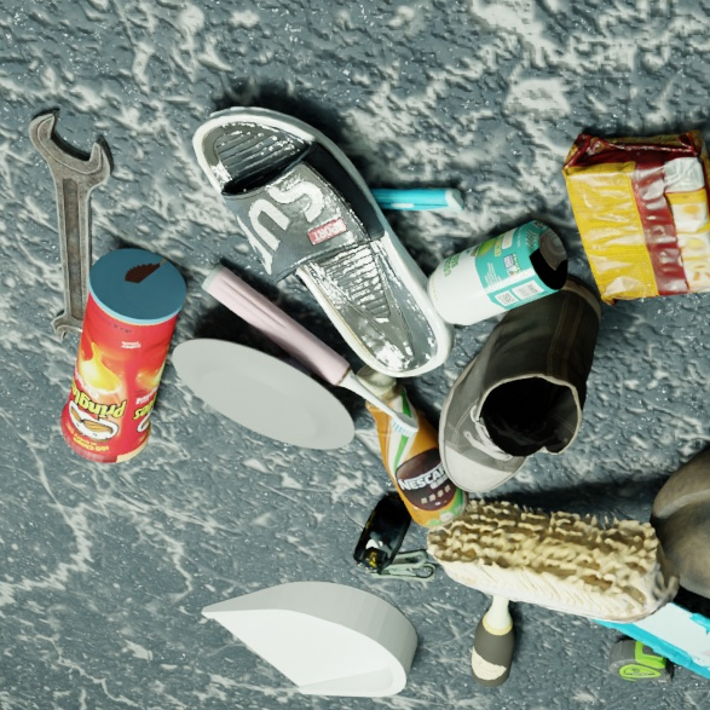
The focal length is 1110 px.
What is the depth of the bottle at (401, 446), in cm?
101.4
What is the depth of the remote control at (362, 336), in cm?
93.0
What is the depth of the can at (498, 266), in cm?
84.3
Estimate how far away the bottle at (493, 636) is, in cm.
120.8
